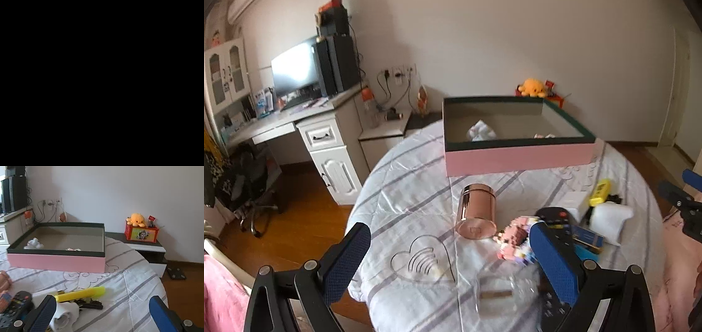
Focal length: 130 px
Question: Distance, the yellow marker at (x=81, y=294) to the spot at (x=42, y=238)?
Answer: 34.2 centimetres.

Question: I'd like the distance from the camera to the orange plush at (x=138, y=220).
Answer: 121.0 centimetres.

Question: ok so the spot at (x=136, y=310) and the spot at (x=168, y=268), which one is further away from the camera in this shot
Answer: The spot at (x=168, y=268).

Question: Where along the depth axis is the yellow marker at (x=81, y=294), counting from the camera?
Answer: 21.7 centimetres.

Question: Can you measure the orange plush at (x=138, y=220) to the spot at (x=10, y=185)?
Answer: 129.5 centimetres.

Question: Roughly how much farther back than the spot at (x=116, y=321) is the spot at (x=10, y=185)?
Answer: 69.3 centimetres.

